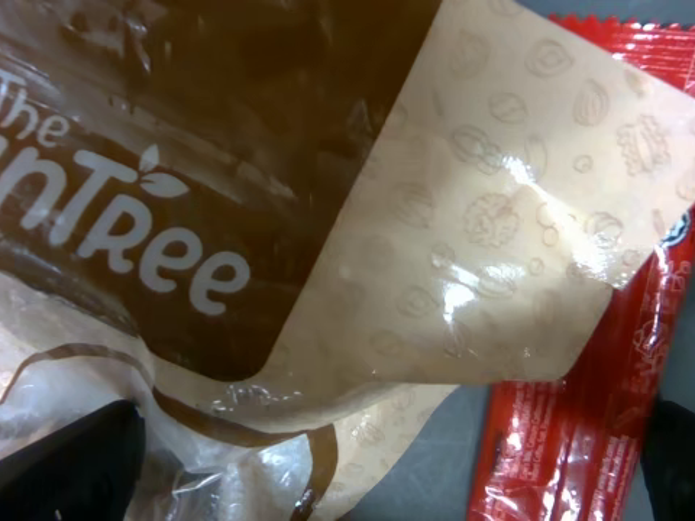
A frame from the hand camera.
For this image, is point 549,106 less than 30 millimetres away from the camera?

No.

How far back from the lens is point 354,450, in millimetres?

100 millimetres.

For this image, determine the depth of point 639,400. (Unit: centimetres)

8.6 centimetres.

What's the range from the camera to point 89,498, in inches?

3.3 inches.

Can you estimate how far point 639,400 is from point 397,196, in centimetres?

6.2 centimetres.

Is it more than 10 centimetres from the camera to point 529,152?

No.

